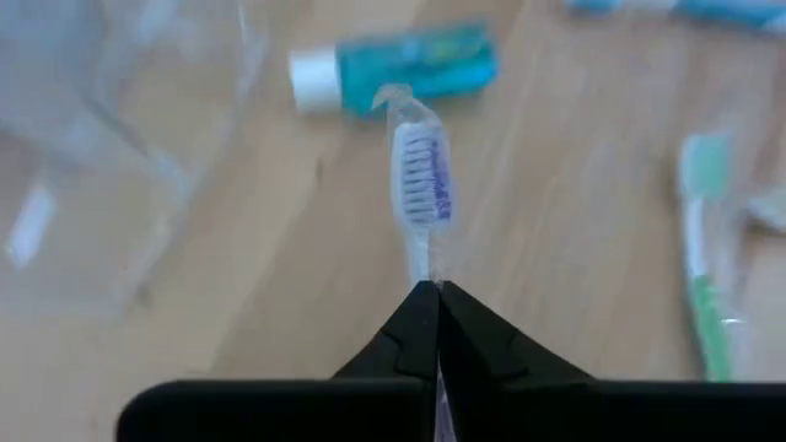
Of the plastic-wrapped toothbrush located at x=421, y=186 and the white cap located at x=315, y=77, which is a longer way from the camera? Answer: the white cap
Does the white cap located at x=315, y=77 stretch wider than 0.4 in? Return a boolean. Answer: true
